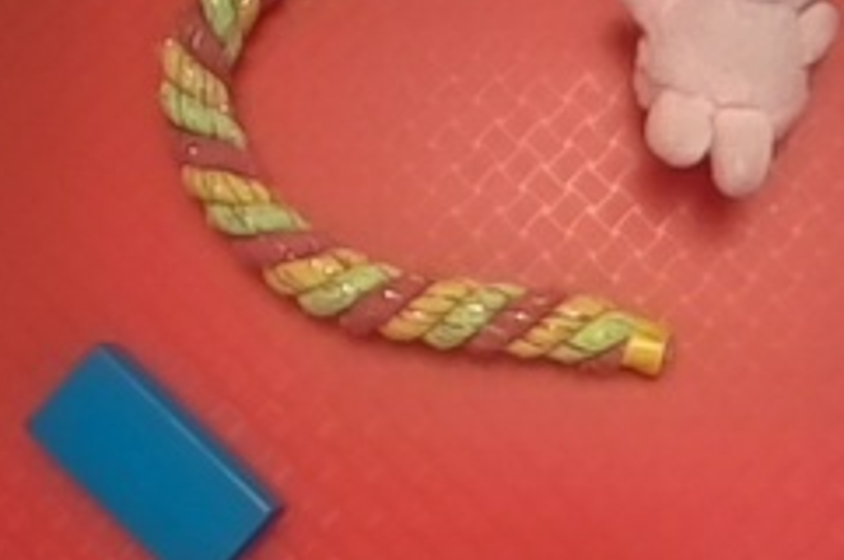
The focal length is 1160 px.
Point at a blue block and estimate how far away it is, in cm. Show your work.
Position in the image: (131, 446)
Opposite edges: (66, 383), (240, 550)
Apparent size = sqrt((240 - 66)^2 + (550 - 383)^2) = 241 px
Actual size ≈ 5.9 cm
Depth = focal length * actual size / apparent size = 1160 * 5.9 / 241 = 28.4 cm
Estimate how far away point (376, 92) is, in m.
0.296
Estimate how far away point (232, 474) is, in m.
0.276
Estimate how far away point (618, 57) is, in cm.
29.7
